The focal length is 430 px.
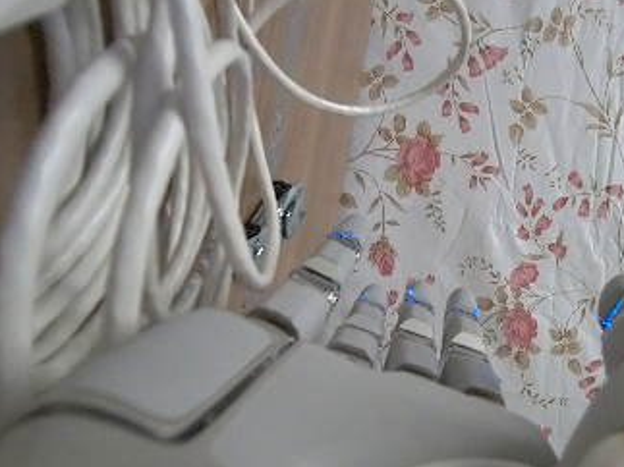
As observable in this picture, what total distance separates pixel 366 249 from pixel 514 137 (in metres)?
0.237

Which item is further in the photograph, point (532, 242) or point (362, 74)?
point (362, 74)

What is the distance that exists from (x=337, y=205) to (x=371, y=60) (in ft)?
0.595

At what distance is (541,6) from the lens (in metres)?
0.526

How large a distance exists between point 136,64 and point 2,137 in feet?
0.138

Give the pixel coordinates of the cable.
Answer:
[6, 205]

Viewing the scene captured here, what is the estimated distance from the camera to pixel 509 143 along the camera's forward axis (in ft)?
1.725

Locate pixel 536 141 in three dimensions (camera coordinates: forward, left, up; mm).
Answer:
(518, -290, 115)

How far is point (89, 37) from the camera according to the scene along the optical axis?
13.0 centimetres

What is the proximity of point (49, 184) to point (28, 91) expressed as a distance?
5.6 cm

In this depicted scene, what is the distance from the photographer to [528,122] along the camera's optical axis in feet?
1.711

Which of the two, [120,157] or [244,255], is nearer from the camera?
[244,255]

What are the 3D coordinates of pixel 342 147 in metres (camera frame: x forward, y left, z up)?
(0.516, -0.040, 0.091)

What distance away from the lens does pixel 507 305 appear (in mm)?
514

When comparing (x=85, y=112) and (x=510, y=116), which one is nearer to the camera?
(x=85, y=112)

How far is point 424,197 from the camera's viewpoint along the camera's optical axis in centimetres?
54.5

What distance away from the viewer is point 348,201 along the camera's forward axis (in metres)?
0.564

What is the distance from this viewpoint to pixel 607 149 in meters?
0.495
